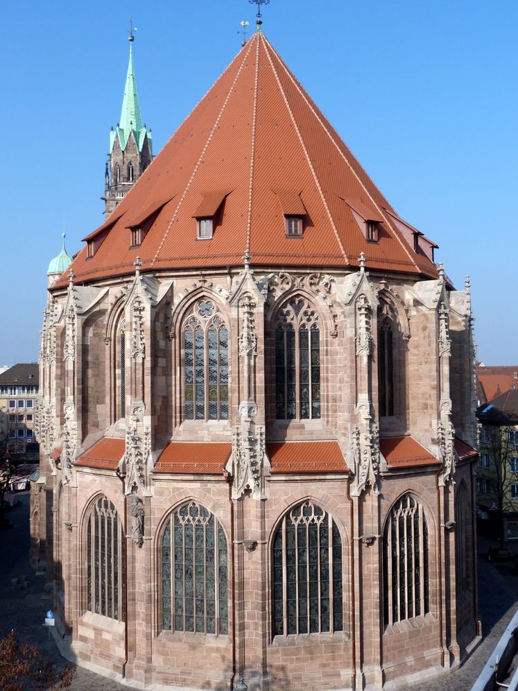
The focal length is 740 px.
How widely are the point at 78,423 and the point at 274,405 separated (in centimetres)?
816

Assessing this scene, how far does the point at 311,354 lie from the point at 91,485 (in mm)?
9907

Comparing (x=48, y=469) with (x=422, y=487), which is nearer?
(x=422, y=487)

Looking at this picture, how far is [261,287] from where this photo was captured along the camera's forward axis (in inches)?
1015

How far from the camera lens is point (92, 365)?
29.7 m

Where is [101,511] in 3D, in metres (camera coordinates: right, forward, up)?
(-6.03, 28.15, -6.36)

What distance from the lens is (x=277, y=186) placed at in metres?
28.6

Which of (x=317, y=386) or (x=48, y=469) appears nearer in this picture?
(x=317, y=386)

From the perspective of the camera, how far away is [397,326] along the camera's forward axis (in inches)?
1130

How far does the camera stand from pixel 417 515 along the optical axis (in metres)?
27.3

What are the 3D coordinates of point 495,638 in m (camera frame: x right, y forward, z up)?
(9.71, 30.18, -12.03)

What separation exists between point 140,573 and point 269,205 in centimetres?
1429

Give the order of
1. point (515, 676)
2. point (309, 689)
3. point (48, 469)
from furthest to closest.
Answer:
point (48, 469) > point (309, 689) > point (515, 676)

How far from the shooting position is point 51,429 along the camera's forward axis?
36105 millimetres

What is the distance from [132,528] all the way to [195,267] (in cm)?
954

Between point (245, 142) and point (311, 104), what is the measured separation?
4969mm

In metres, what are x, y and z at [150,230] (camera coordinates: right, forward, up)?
(-4.33, 29.27, 4.56)

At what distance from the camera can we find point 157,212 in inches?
1167

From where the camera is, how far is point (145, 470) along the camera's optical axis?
1017 inches

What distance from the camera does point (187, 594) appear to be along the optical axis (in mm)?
25732

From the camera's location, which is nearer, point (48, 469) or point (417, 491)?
point (417, 491)

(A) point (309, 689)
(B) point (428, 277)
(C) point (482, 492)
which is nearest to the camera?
(A) point (309, 689)

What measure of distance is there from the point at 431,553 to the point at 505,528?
106ft
